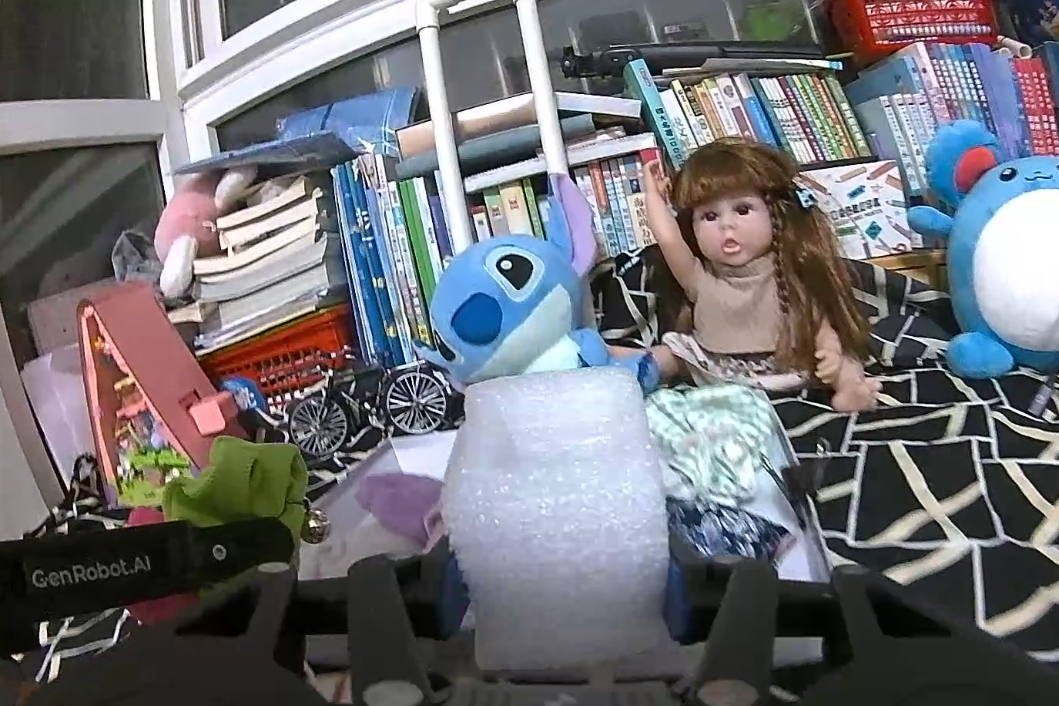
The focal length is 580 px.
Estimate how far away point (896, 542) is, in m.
0.252
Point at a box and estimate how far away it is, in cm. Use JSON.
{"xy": [408, 455], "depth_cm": 46.8}
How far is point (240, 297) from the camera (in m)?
0.594
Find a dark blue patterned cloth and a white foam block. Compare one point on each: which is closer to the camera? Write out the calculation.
Dark blue patterned cloth: at (724, 530), depth ≈ 24.8 cm
White foam block: at (554, 511), depth ≈ 11.9 cm
Comparison: 11.9 < 24.8
Closer: white foam block
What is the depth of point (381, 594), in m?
0.085
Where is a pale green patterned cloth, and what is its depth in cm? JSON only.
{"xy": [712, 440], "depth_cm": 31.8}
